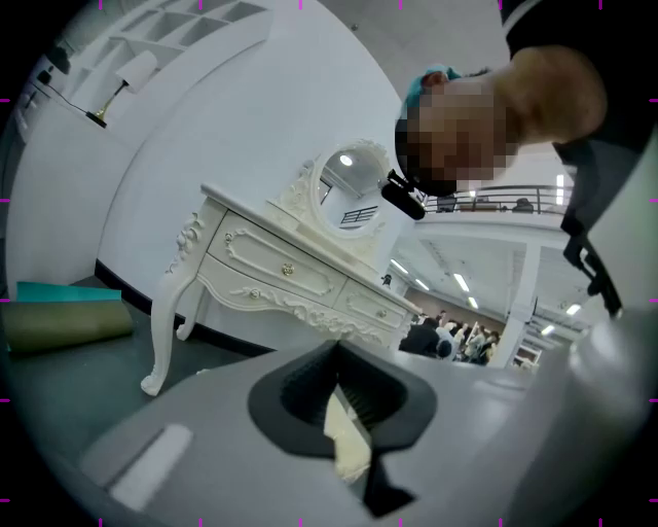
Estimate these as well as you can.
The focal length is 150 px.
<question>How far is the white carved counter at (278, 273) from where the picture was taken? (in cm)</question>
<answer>38.4</answer>
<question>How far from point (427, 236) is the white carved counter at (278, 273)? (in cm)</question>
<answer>340.2</answer>
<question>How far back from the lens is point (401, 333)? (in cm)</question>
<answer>66.9</answer>
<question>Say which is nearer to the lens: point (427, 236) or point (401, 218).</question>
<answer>point (401, 218)</answer>
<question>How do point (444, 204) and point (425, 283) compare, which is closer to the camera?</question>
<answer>point (444, 204)</answer>
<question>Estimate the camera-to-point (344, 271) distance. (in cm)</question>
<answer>47.1</answer>
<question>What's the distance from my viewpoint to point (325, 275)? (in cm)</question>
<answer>45.9</answer>
